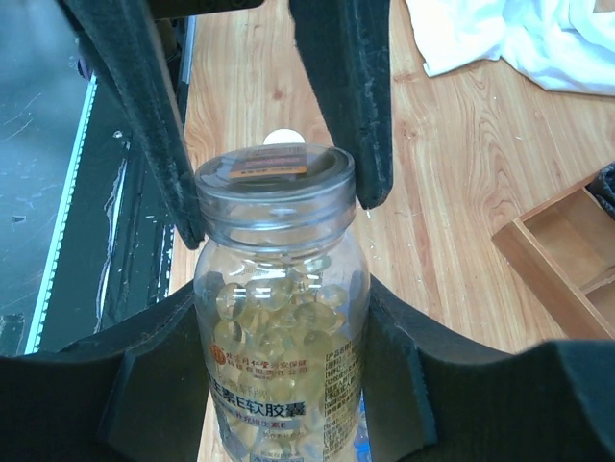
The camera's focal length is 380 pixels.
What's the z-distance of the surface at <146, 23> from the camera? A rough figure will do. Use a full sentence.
The camera's distance to the surface at <146, 23> comes out to 7 cm.
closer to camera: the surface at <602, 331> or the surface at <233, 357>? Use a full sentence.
Out of the surface at <602, 331> and the surface at <233, 357>, closest to the camera is the surface at <233, 357>.
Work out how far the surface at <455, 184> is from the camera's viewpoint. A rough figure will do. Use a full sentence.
The z-distance from the camera to the surface at <455, 184> is 43 cm.
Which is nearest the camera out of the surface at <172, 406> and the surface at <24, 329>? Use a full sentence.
Of the surface at <24, 329> and the surface at <172, 406>, the one nearer the lens is the surface at <172, 406>.
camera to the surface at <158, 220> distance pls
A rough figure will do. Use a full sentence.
The distance from the camera to the surface at <158, 220> is 40 cm.
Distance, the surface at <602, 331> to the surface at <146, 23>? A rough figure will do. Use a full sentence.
From the surface at <602, 331> to the surface at <146, 23> it is 40 cm.
